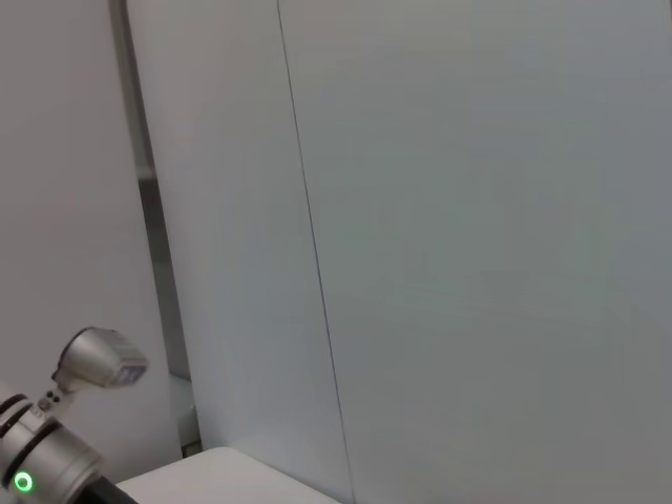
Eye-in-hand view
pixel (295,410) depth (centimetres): 75.0
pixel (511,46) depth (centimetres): 44.6
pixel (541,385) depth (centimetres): 47.5
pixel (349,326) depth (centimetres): 64.4
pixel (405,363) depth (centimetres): 58.7
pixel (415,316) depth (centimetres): 56.6
